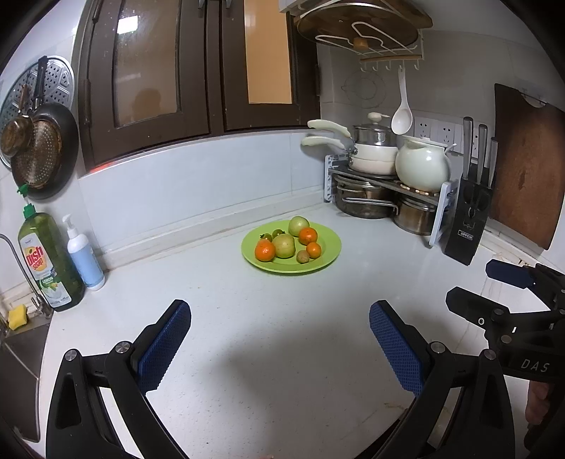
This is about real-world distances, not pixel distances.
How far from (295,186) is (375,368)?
0.570m

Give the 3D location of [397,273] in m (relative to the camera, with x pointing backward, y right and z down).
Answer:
(-0.391, 0.238, 0.070)

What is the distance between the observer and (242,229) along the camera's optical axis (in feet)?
1.958

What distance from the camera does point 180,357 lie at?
25.4 centimetres

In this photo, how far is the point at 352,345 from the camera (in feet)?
0.868

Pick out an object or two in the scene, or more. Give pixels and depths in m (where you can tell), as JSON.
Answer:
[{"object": "green plate", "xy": [328, 254], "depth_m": 0.443}, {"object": "dish soap bottle", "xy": [49, 261]}, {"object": "white kettle", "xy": [422, 168], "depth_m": 0.409}, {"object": "small brown fruit", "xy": [302, 256], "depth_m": 0.428}, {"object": "black knife block", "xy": [468, 225]}]

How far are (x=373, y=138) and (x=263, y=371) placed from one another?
61.4 centimetres

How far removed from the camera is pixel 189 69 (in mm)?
411

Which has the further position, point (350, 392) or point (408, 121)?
point (408, 121)

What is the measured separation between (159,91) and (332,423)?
2.457ft

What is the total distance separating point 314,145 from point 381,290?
500 mm

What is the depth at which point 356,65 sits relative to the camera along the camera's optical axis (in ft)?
1.694

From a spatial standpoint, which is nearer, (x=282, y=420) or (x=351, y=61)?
(x=282, y=420)

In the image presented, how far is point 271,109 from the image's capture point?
0.589 m

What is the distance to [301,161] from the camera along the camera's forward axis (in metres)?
0.652

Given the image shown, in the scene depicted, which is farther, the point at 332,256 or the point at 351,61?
the point at 351,61

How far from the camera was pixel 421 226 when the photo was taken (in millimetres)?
505

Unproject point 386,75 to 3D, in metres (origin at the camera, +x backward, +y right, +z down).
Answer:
(-0.478, 0.337, -0.519)
